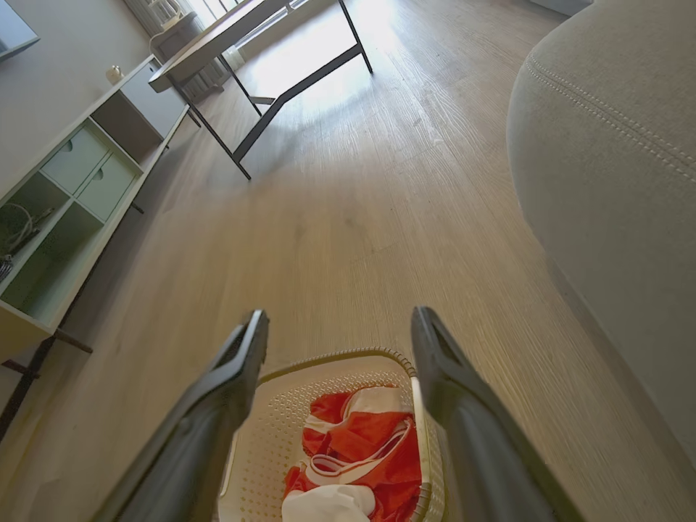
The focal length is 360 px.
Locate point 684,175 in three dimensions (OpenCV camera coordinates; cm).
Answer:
(20.7, -5.2, 22.1)

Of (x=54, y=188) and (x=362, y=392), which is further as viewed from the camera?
(x=54, y=188)

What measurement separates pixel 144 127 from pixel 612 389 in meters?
2.242

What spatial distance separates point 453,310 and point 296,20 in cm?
343.8

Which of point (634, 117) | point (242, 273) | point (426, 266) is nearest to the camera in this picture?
point (634, 117)

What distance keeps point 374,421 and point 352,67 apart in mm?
1689

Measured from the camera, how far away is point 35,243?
1.170 metres

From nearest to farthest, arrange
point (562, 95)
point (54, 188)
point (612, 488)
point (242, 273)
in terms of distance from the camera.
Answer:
point (562, 95) < point (612, 488) < point (242, 273) < point (54, 188)

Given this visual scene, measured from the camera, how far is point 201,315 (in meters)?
1.031

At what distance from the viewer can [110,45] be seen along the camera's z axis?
7.894ft

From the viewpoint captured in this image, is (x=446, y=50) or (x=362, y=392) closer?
(x=362, y=392)

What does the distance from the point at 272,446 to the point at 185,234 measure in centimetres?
114.0

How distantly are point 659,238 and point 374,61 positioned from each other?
166.8 cm

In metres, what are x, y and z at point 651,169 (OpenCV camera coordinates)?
(0.203, -0.061, 0.242)

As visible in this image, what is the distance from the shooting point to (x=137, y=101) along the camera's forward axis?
6.111ft

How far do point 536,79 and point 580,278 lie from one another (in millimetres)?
218

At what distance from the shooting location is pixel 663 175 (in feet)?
0.766

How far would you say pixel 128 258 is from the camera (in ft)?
5.318

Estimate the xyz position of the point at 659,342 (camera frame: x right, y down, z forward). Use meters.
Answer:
(0.246, 0.065, 0.287)

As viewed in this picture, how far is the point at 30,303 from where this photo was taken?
129.9cm

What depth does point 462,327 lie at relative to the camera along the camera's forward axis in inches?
24.13

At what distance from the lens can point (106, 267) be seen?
170.0 cm

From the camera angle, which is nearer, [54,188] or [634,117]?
[634,117]
